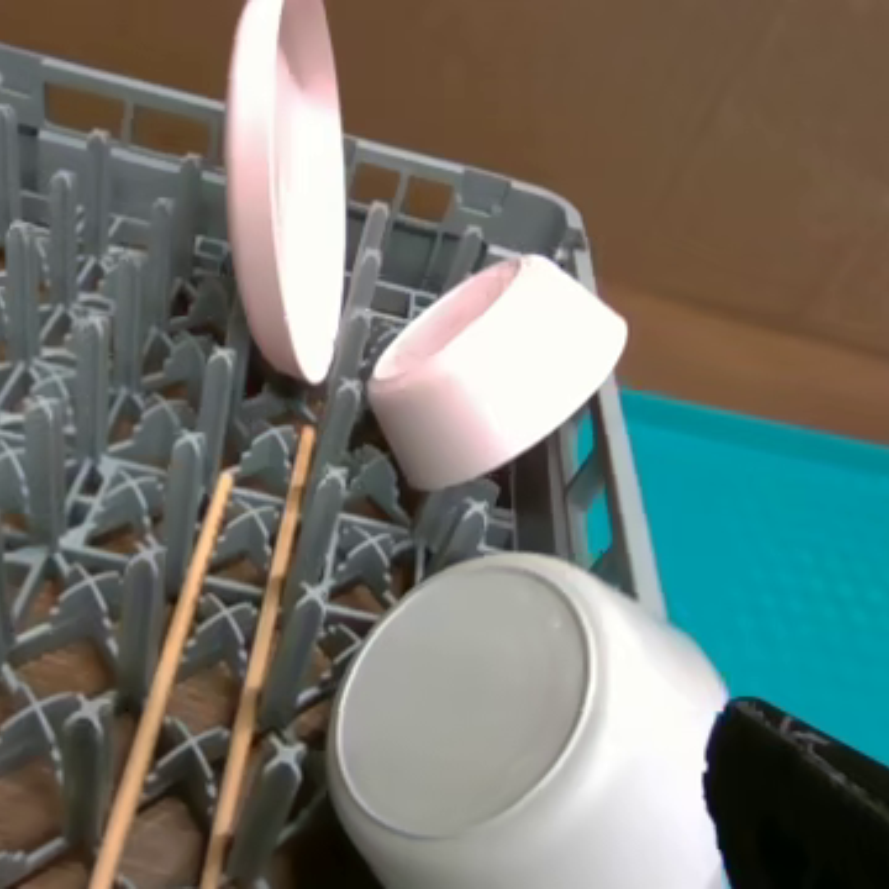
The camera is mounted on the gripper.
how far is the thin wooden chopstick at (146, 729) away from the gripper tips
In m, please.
The thin wooden chopstick at (146, 729) is 0.202 m away.

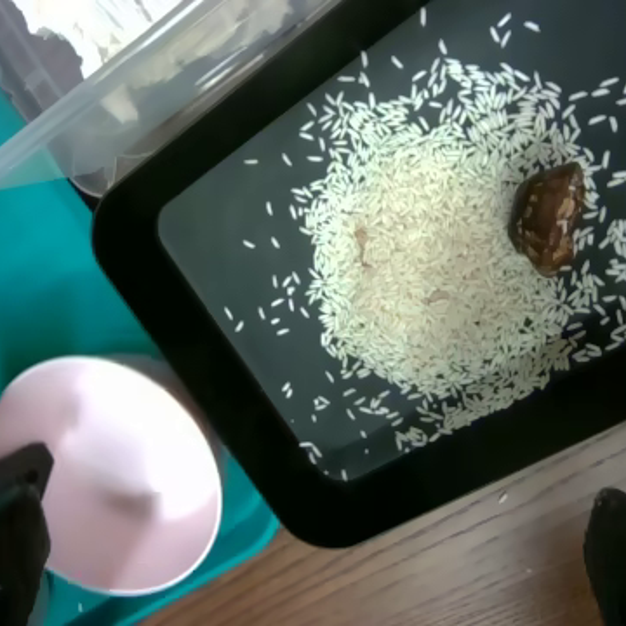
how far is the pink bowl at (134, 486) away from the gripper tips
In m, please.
The pink bowl at (134, 486) is 0.237 m away.

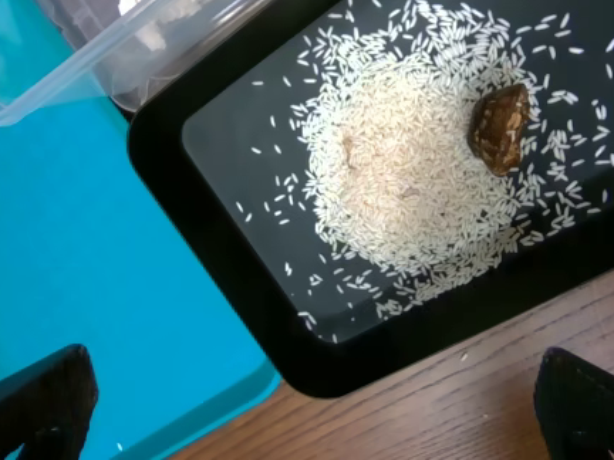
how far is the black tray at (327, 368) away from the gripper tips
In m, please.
The black tray at (327, 368) is 0.192 m away.

